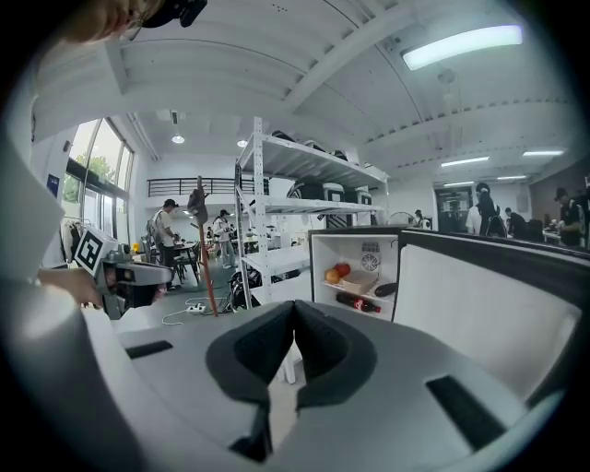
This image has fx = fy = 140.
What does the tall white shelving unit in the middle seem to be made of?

Painted metal

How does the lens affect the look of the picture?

Fisheye distortion with dark, rounded corners

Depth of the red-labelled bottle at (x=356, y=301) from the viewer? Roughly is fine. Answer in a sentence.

I'd say 2 ft.

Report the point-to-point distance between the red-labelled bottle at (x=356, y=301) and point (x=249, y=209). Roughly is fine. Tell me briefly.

Just about 3 ft.

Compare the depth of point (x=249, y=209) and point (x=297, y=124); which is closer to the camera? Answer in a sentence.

The closer one is point (x=249, y=209).

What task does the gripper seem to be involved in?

Possibly handling items in a small open fridge

